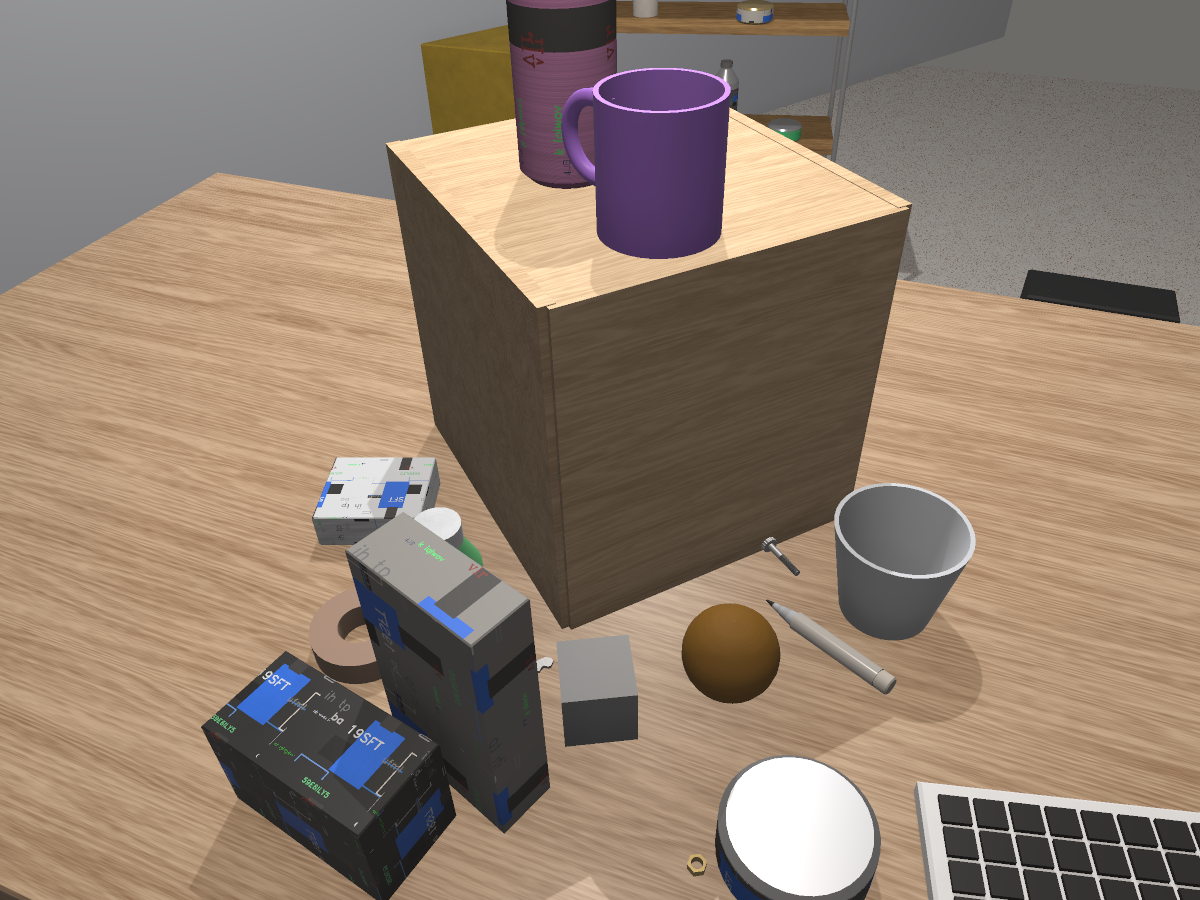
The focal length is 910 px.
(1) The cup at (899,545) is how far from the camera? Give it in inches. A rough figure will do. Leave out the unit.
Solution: 25
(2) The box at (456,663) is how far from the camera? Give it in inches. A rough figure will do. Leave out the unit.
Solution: 17
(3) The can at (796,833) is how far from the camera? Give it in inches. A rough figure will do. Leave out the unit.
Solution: 19
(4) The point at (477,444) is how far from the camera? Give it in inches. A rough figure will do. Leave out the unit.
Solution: 27
